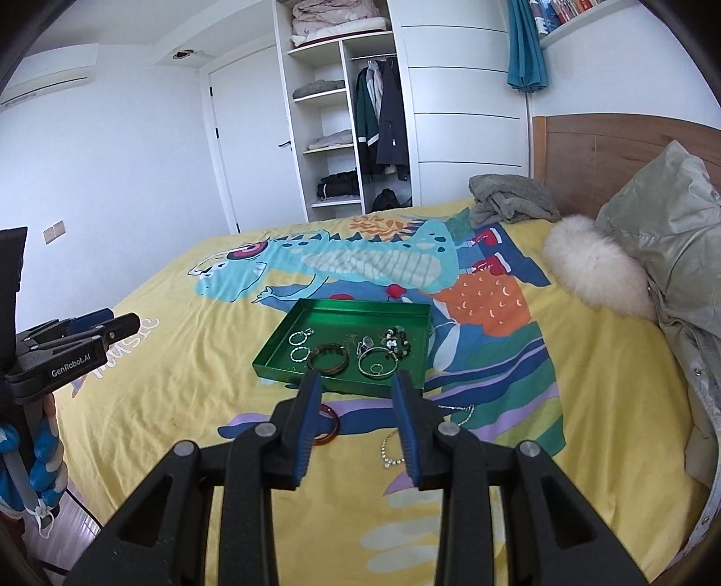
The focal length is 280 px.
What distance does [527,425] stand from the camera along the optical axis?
11.22 inches

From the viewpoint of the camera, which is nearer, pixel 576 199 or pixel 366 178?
pixel 576 199

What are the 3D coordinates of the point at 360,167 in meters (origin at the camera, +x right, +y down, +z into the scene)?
(0.022, -0.847, 1.581)

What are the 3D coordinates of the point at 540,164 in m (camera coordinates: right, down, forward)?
(0.915, -0.688, 1.020)

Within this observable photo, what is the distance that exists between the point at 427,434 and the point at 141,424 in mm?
566

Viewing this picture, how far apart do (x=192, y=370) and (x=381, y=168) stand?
1587 mm

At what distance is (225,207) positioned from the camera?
8.096ft

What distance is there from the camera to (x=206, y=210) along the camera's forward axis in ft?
7.398

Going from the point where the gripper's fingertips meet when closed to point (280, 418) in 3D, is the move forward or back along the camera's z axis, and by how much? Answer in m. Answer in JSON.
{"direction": "back", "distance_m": 0.044}

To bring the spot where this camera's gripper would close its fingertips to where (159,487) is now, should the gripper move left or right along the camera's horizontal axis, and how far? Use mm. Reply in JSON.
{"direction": "left", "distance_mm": 57}

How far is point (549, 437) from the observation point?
0.245 meters

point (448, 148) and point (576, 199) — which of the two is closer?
point (576, 199)

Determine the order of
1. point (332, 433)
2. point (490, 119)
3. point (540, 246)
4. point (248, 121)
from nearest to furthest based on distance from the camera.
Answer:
1. point (332, 433)
2. point (540, 246)
3. point (490, 119)
4. point (248, 121)

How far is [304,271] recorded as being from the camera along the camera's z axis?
2.695ft

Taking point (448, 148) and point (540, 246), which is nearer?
point (540, 246)

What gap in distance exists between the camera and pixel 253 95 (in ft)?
5.868

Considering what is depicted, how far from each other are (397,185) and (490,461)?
1972 mm

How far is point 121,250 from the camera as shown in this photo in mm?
1420

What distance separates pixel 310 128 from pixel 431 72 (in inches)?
37.11

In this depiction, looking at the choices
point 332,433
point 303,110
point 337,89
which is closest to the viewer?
point 332,433

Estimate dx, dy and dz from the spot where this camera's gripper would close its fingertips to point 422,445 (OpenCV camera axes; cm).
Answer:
(1.9, 0.7, -5.4)

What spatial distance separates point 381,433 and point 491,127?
1621 millimetres

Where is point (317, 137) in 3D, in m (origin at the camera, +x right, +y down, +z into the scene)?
(-0.291, -1.240, 1.794)

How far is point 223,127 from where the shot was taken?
200.3 centimetres

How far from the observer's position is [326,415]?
0.400 metres

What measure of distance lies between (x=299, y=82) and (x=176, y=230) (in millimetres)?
1535

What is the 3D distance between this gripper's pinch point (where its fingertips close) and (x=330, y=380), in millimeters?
310
